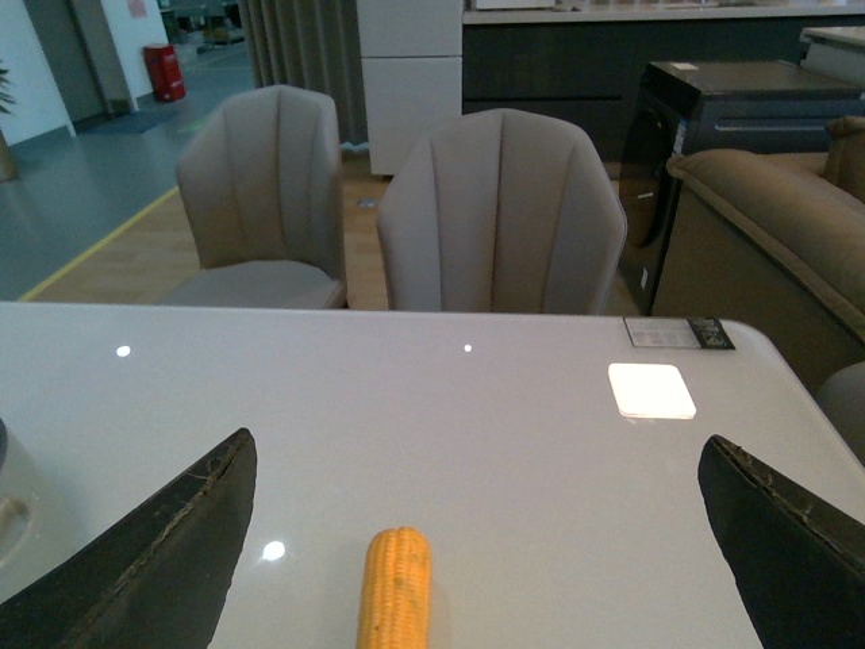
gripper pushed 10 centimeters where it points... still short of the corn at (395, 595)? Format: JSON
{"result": true}

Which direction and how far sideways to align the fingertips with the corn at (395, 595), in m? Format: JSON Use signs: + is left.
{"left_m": 0.034}

